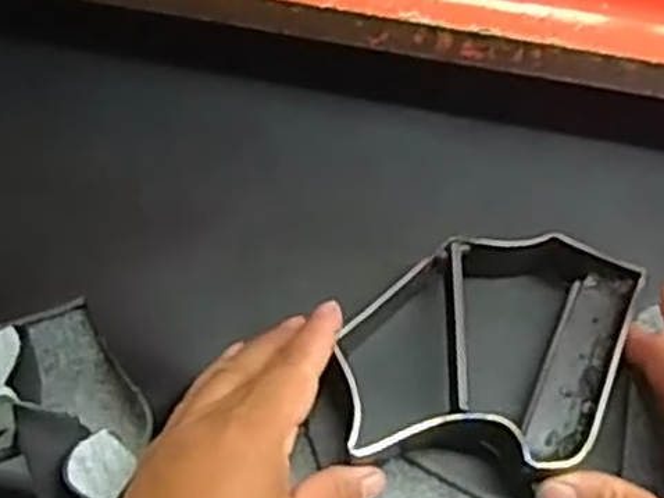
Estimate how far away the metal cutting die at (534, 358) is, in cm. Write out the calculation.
Opposite edges: (334, 350), (623, 350)
Physical span ≈ 13.0 cm
Span in the image = 623 - 334 = 289 px
Focal length ≈ 940 px
Depth = focal length · physical span / span in the image = 940 · 13.0 / 289 = 42.3 cm
